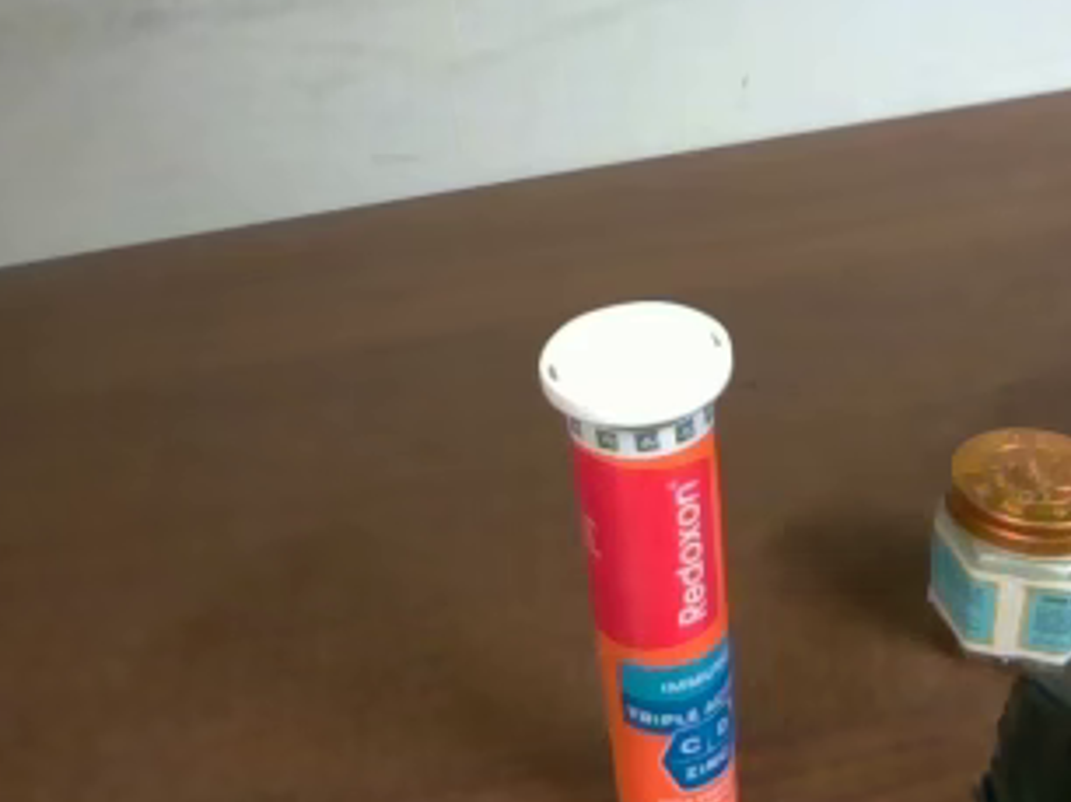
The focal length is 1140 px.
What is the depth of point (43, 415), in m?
0.50
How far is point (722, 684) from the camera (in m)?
0.23
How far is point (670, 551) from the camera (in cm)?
20.5
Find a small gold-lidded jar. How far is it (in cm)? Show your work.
Position in the image: (1027, 530)
Opposite edges: (1012, 655), (1042, 433)
Span in the image = √((1042 - 1012)² + (655 - 433)²) = 224 px
Real span ≈ 5.8 cm
Distance from the camera = focal length · real span / span in the image = 1140 · 5.8 / 224 = 29.5 cm
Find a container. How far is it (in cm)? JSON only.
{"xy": [638, 358], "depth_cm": 20.0}
